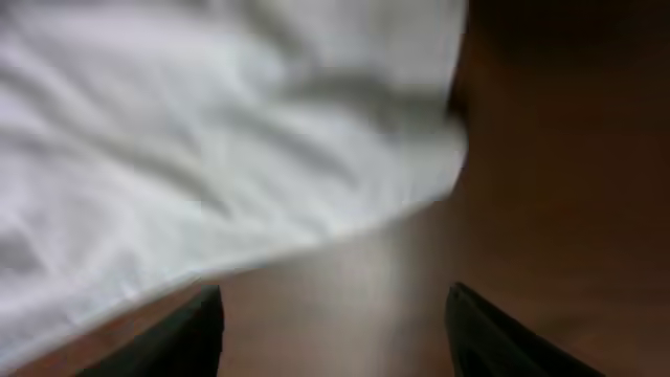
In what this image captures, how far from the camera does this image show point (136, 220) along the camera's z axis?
0.737ft

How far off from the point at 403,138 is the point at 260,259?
119 mm

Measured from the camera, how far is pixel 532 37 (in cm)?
14.7

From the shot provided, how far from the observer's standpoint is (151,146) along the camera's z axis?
0.200 meters

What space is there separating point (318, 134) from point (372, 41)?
53 millimetres

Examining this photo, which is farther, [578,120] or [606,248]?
[606,248]

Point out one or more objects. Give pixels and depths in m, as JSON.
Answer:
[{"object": "cloth", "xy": [209, 136], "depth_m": 0.191}]

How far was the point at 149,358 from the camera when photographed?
59mm

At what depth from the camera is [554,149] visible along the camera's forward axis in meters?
0.165

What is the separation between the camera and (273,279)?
22.5cm

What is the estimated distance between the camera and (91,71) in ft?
0.614

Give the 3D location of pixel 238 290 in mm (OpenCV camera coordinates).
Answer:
(-65, 72, 236)

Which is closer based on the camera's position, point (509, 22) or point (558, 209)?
point (509, 22)

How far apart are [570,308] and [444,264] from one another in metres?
0.079

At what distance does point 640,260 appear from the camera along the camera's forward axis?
18.0 cm

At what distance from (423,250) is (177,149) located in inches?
6.12

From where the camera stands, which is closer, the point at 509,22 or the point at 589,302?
the point at 509,22

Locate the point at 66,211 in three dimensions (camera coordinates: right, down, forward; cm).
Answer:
(-18.3, 1.6, 23.1)
